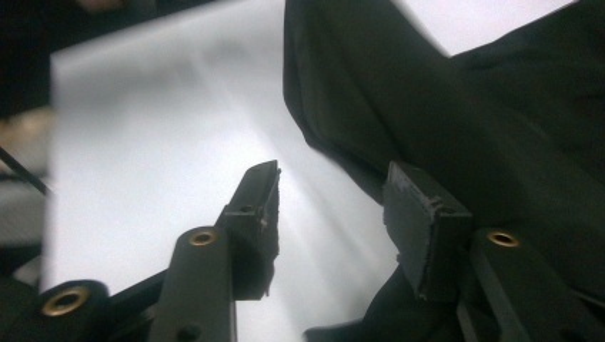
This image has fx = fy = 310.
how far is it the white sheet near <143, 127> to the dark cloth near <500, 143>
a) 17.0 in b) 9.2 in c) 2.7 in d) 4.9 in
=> b) 9.2 in
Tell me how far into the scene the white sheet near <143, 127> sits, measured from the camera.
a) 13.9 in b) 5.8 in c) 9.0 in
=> c) 9.0 in
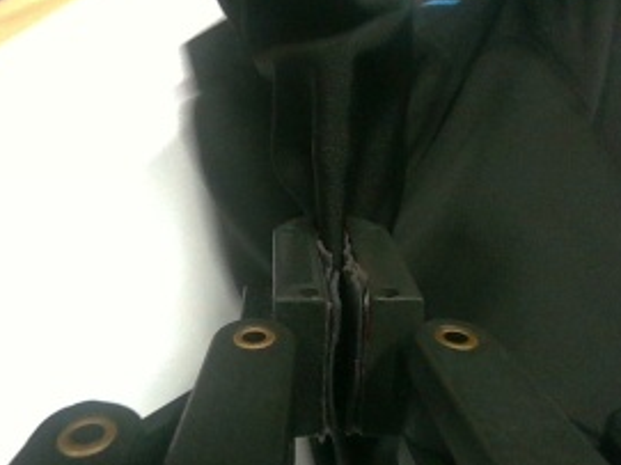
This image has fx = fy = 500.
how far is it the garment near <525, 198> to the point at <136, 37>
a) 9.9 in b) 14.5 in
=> a) 9.9 in
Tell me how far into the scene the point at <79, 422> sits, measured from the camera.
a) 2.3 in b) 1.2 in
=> a) 2.3 in
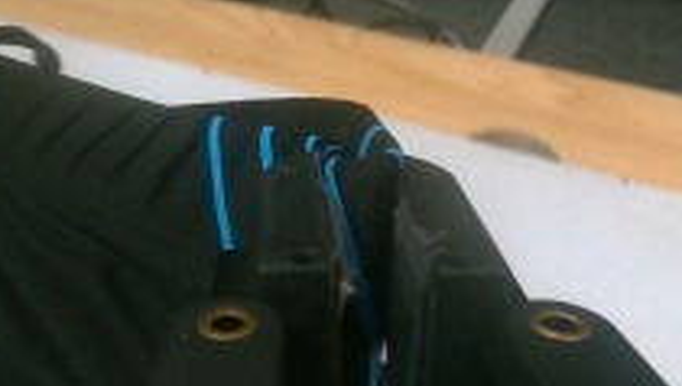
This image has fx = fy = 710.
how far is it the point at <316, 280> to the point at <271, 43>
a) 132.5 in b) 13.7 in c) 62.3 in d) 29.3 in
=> b) 13.7 in
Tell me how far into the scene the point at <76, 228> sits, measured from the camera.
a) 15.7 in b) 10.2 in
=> b) 10.2 in
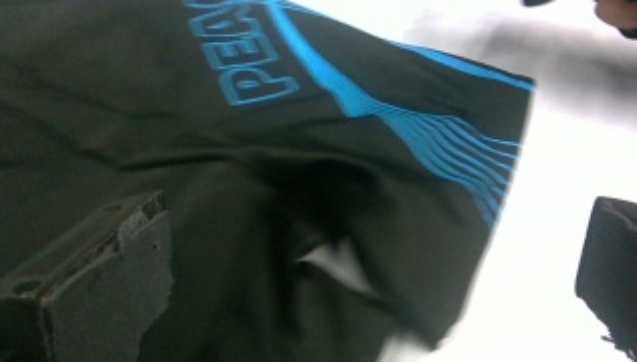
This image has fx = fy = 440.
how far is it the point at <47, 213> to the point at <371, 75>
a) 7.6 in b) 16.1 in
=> a) 7.6 in
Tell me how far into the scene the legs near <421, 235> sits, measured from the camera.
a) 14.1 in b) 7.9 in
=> b) 7.9 in
